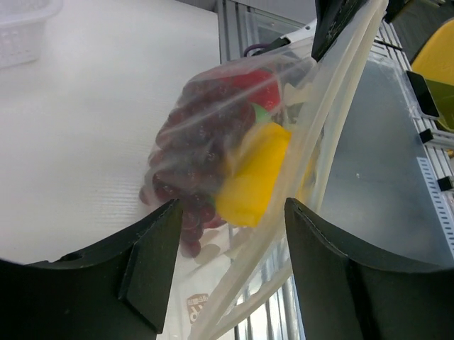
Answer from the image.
end effector tip to the white basket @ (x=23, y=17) distance: 33.0 cm
